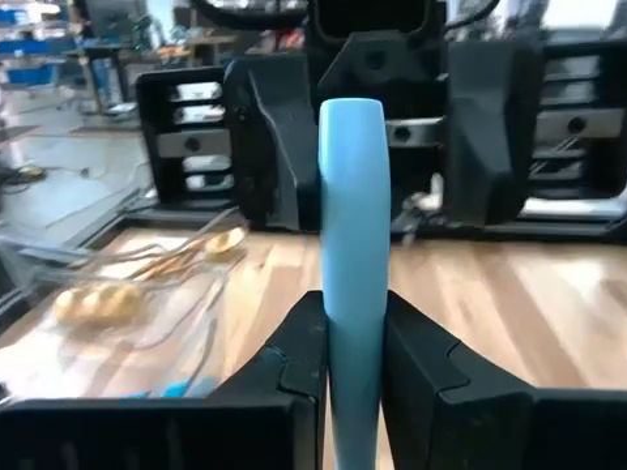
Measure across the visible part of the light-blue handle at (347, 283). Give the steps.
Real size ≈ 1.3 cm
Edge pixels: (323, 284), (387, 283)
Size in the image = √((387 − 323)² + (284 − 283)²) = 64 px
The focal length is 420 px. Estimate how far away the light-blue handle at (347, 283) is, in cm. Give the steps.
Distance = focal length × real size ÷ size in the image = 420 × 1.3 ÷ 64 = 8.5 cm
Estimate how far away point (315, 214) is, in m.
0.092
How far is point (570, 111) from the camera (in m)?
0.155
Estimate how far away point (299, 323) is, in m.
0.085
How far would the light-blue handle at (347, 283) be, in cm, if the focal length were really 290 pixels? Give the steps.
Distance = focal length × real size ÷ size in the image = 290 × 1.3 ÷ 64 = 5.9 cm
